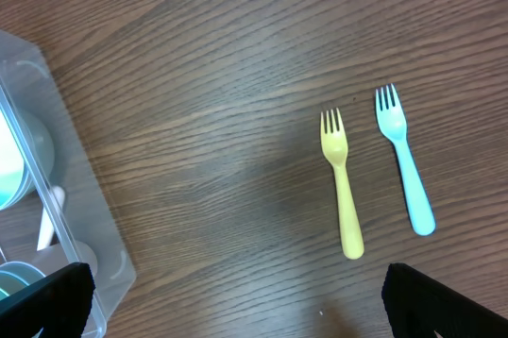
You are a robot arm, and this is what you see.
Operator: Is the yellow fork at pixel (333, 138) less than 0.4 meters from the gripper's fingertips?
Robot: Yes.
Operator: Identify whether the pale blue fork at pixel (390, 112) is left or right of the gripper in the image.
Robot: I'd say right.
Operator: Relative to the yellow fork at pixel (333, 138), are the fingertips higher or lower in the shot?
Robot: In the shot, the fingertips appear lower than the yellow fork at pixel (333, 138).
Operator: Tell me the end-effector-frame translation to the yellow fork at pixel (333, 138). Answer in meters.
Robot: Move 0.100 meters to the right, 0.029 meters down and 0.223 meters forward.
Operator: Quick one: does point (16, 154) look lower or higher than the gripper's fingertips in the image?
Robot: Point (16, 154) is higher in the image.
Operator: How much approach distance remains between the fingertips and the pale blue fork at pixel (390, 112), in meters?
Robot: 0.224 meters from the fingertips.
